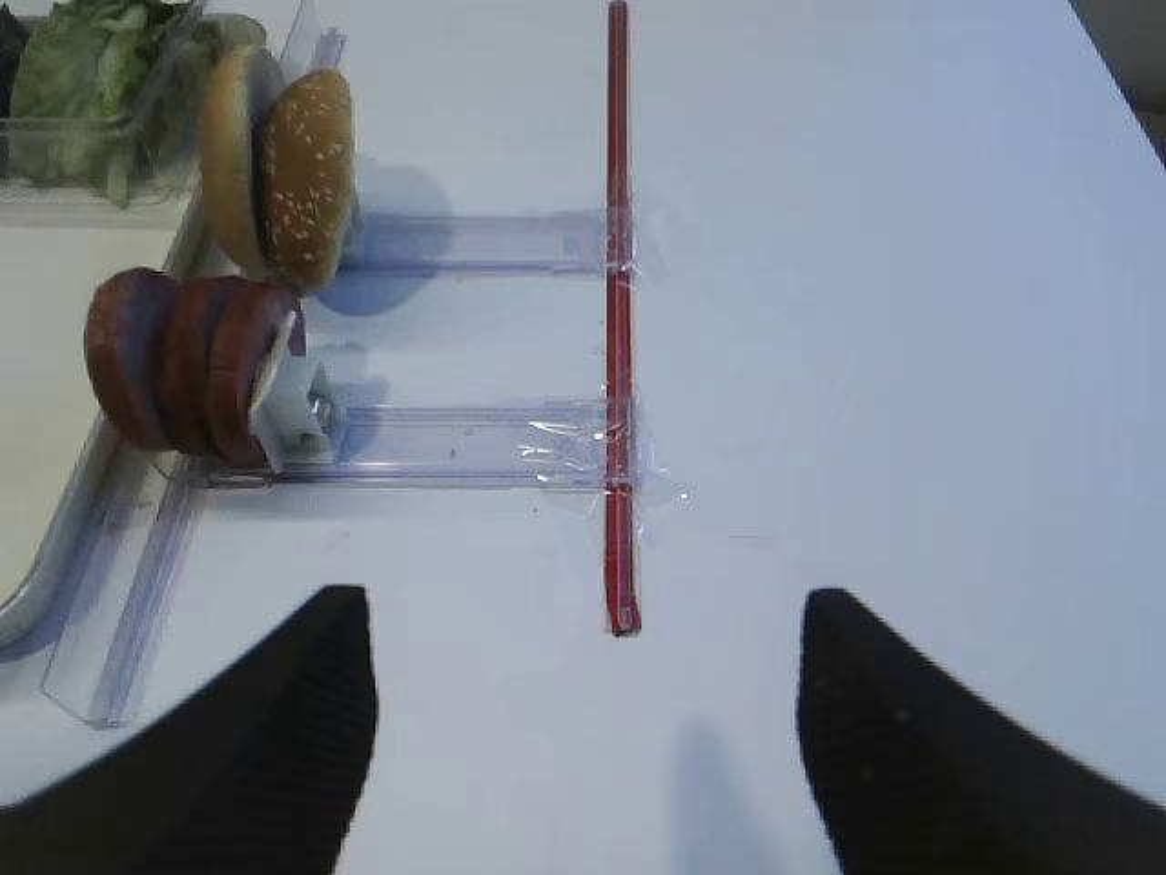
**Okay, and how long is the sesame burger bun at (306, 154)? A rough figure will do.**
Looks like 85 mm.

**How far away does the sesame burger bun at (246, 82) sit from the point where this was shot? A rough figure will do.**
The depth is 349 mm.

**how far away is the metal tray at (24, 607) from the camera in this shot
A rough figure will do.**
It's about 294 mm away.

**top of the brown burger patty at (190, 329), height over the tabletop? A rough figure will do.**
It reaches 68 mm.

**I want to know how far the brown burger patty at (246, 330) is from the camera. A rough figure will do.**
Depth: 303 mm.

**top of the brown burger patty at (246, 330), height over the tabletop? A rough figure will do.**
Its top is 65 mm up.

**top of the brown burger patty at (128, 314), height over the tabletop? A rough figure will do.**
Its top is 72 mm up.

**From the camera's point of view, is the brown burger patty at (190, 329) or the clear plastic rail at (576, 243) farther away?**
The clear plastic rail is further.

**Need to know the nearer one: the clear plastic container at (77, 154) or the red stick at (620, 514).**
Looks like the red stick.

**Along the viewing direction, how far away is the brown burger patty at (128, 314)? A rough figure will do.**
The depth is 300 mm.

